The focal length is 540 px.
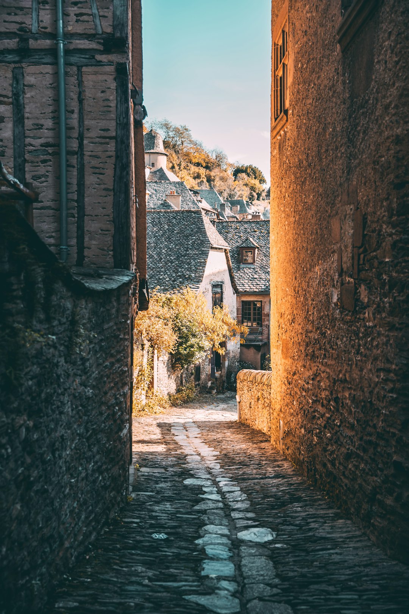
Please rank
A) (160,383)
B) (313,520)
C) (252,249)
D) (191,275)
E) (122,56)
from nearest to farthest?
(313,520), (122,56), (160,383), (191,275), (252,249)

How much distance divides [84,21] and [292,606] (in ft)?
21.6

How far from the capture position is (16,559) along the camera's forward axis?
271cm

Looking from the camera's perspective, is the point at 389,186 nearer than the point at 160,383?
Yes

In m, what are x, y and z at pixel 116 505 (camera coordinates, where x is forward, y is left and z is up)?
(5.20, 0.85, -1.92)

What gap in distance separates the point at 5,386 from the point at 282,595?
90.5 inches

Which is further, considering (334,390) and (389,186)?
(334,390)

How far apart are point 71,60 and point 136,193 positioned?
329 centimetres

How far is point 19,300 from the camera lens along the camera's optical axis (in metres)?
2.82

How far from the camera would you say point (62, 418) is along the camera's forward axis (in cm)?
354

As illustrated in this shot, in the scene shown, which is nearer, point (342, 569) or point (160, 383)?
point (342, 569)

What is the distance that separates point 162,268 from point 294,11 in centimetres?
1666

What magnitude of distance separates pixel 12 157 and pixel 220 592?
543 cm

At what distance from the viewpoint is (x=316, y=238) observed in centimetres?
631

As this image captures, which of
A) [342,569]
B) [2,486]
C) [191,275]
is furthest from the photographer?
[191,275]

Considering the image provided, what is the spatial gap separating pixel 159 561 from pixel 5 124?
5.31 meters

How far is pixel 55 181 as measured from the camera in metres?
6.66

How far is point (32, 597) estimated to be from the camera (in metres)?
2.89

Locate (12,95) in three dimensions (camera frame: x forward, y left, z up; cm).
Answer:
(658, 236, 259)

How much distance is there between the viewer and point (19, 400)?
278cm

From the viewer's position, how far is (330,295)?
5.64m

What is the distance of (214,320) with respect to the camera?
68.4 feet

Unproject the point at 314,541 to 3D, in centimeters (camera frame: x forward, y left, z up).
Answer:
(450, -93, -197)
